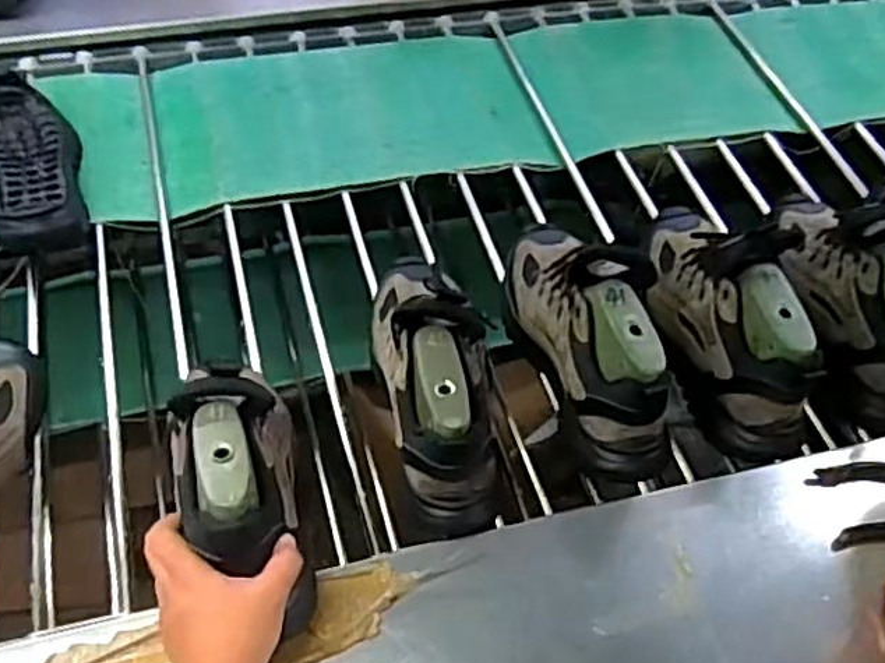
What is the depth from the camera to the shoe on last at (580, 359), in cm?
80.4
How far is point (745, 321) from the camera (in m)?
0.786
